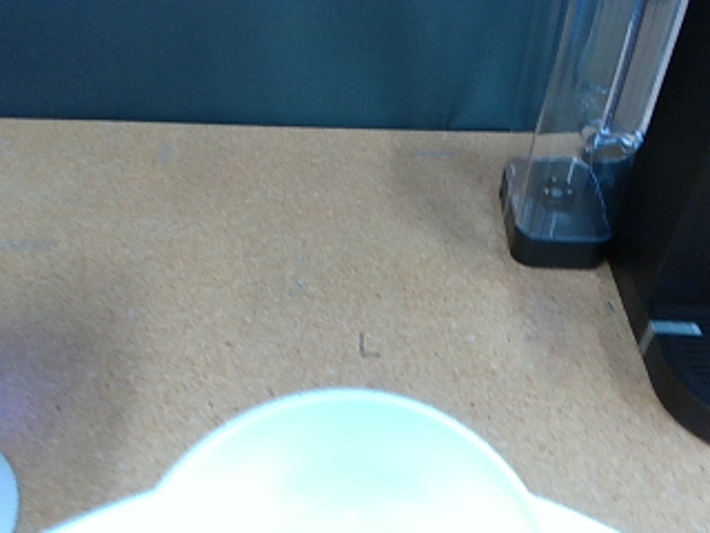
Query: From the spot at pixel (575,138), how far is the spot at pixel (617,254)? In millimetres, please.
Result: 106
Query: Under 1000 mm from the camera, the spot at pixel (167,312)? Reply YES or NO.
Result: YES
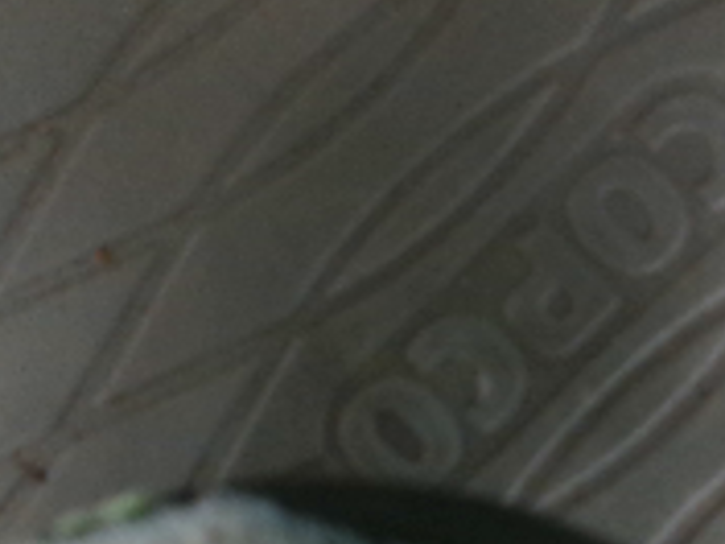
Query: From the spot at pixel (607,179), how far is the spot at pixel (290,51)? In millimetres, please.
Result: 22
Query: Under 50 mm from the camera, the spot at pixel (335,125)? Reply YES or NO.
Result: NO
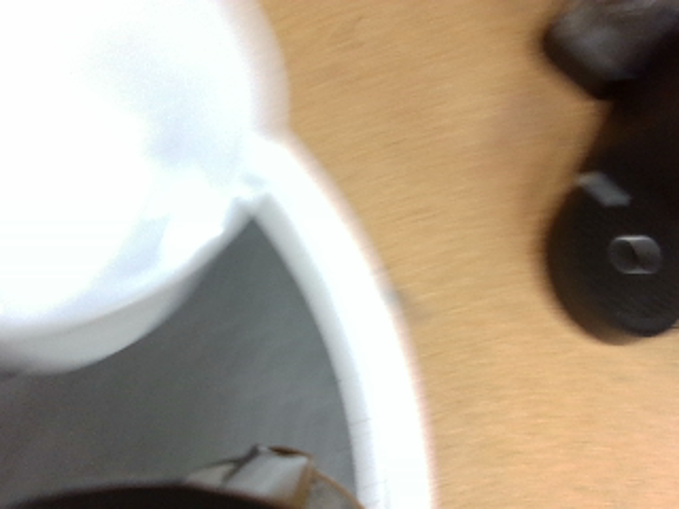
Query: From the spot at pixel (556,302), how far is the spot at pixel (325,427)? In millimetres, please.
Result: 306
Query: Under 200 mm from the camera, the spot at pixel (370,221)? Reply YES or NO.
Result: NO
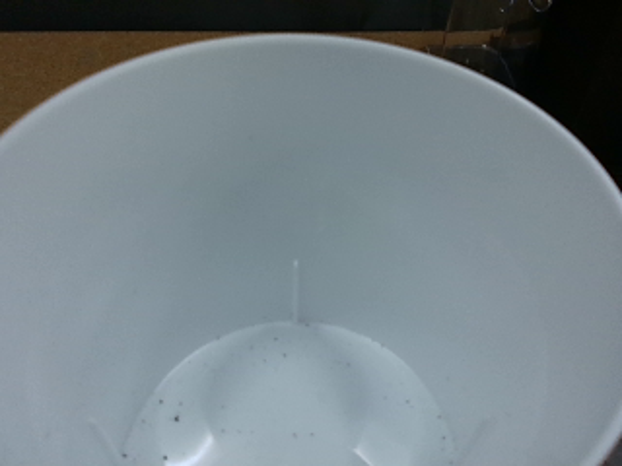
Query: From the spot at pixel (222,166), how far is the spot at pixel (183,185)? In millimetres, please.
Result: 7
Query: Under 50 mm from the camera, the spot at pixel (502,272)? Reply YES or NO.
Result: NO
